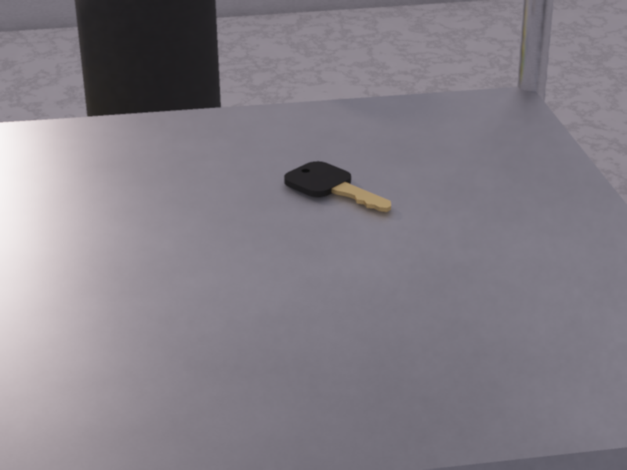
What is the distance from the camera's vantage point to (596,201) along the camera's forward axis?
21.15 inches

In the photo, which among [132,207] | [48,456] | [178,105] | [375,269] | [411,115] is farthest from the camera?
[178,105]

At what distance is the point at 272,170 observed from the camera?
1.860 feet

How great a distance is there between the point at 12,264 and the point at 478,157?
0.218 m

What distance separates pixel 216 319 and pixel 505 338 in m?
0.106

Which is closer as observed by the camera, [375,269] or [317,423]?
[317,423]

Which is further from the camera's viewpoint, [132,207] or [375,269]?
[132,207]

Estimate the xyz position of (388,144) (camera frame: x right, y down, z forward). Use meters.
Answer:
(0.036, -0.043, 0.590)

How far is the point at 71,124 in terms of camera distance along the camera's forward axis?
614 mm

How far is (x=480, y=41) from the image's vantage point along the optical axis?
3.566 meters

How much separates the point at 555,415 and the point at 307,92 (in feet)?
9.443

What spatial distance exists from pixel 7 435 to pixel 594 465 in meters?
0.188

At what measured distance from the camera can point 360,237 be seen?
0.511 meters

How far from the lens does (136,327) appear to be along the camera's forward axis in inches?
17.89

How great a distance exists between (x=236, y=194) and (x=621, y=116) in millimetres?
2686

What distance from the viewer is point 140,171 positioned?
56.7 centimetres

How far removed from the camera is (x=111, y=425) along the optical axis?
1.326 ft

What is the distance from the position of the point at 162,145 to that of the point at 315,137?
0.073m

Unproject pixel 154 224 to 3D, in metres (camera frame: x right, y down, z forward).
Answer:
(-0.067, -0.004, 0.523)

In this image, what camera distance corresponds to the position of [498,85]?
3275 millimetres

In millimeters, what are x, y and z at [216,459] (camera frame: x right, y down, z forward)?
(-30, 70, 389)

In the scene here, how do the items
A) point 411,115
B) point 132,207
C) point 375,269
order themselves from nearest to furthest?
point 375,269
point 132,207
point 411,115
